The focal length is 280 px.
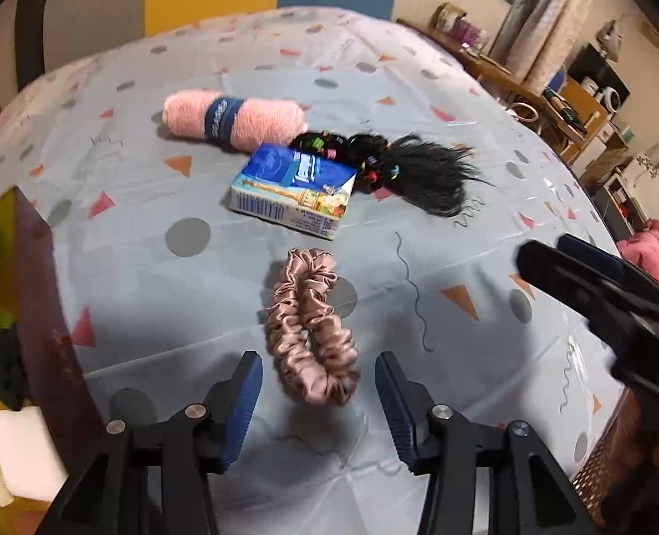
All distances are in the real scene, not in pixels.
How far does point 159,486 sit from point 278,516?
6.3 cm

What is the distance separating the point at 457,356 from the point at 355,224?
11.5cm

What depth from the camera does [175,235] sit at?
0.528 feet

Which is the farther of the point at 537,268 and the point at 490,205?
the point at 490,205

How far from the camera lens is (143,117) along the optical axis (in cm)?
22.0

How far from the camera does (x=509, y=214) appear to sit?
0.841ft

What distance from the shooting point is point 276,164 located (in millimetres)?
176

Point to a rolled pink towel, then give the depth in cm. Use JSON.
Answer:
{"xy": [233, 118], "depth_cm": 18.6}

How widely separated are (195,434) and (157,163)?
0.695 ft

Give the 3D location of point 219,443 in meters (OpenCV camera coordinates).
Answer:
(-0.031, 0.050, 0.063)

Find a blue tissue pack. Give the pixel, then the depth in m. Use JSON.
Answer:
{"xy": [295, 190], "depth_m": 0.168}

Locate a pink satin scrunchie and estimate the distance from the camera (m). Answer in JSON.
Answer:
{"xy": [311, 325], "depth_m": 0.138}

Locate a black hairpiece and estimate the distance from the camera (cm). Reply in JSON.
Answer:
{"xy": [416, 174], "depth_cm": 21.3}

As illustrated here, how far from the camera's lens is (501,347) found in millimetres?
174

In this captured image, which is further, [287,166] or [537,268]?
[287,166]

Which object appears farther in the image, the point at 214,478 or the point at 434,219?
the point at 434,219

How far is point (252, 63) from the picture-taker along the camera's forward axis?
1.045 feet

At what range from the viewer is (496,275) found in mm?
208

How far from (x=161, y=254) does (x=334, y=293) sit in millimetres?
111

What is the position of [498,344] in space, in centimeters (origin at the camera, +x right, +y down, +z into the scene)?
(12.6, 5.5, 17.5)

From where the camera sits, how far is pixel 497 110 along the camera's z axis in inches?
15.80
